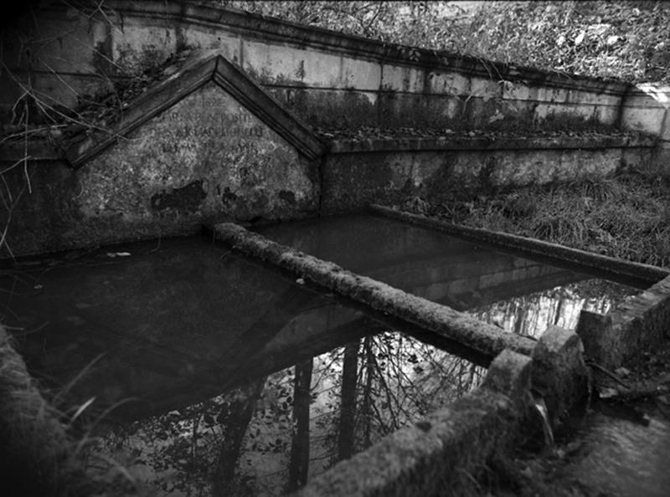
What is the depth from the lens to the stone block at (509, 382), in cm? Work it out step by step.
Edge pixels: (483, 379), (529, 400)
Actual size parallel to the image plane: about 18.3 cm
Size in pixels = sqrt((529 - 483)^2 + (400 - 379)^2) = 51 px
Focal length: about 490 px
Distance from the camera = focal length * actual size / size in pixels = 490 * 18.3 / 51 = 175.8 cm
